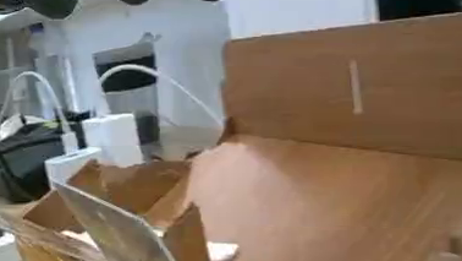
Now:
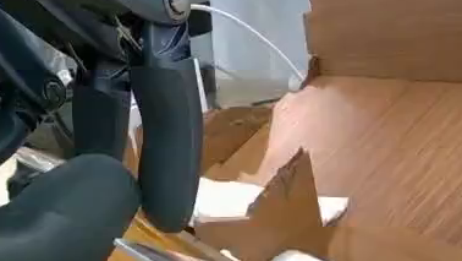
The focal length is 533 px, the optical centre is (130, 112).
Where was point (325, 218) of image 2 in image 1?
[215, 260]
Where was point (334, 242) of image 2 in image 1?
out of view
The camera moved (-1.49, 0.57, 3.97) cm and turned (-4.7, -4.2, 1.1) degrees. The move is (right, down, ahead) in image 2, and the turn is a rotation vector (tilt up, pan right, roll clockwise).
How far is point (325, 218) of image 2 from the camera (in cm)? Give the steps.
Same point in image 1: (215, 260)
Lens distortion: small
Corrected for the turn = (215, 260) rotated by (4.7, 4.2, -1.1) degrees = (256, 214)
Parallax in x = 256 - 325 = -69 px
Pixels from centre = 256 - 130 = 126 px
Depth = (focal length * move right - pixels from centre * move ahead) / parallax = (533 * (-1.49) - 126 * 3.97) / (-69) = (-794.17 - 500.22) / (-69) = -1294.39 / (-69) = 18.8 cm
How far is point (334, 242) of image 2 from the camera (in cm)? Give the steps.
Same point in image 1: out of view, so can't triangulate
Depth by eye ~ 18.8 cm
